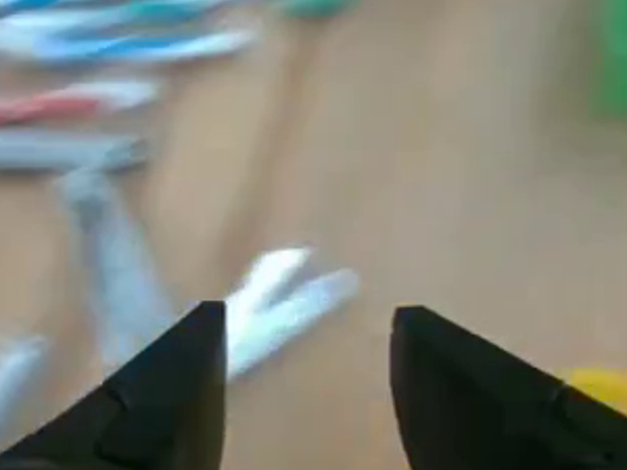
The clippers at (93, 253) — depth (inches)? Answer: 10.2 in
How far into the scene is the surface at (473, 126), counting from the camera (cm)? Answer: 27.1 cm
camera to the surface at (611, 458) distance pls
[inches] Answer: 2.5 in
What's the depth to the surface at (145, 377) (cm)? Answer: 7.7 cm
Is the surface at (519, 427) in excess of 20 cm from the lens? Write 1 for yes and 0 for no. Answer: 0
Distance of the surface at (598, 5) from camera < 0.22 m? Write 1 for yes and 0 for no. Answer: 0
